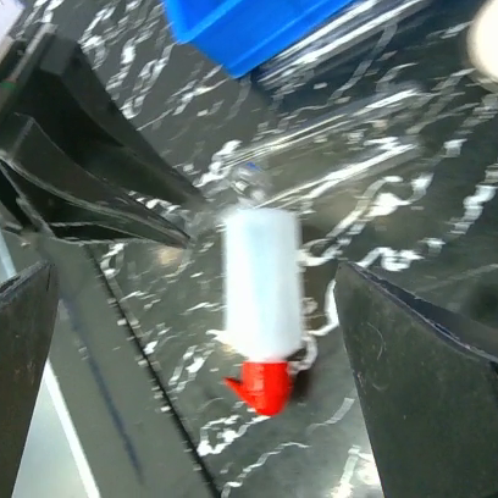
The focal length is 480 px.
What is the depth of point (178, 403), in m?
0.43
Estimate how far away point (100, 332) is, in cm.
50.7
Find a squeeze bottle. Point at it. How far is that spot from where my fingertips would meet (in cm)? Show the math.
Where the fingertips would meet: pixel (195, 272), depth ≈ 14.9 cm
Squeeze bottle: pixel (263, 278), depth ≈ 35.0 cm
Forward = object depth − fingertip depth = 35.0 − 14.9 = 20.1 cm
Right of the fingertips ≈ 4.7 cm
Down from the fingertips ≈ 3.1 cm
Straight-line distance = √(forward² + right² + down²) = √(20.1² + 4.7² + 3.1²) = 20.9 cm
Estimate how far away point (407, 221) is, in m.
0.35
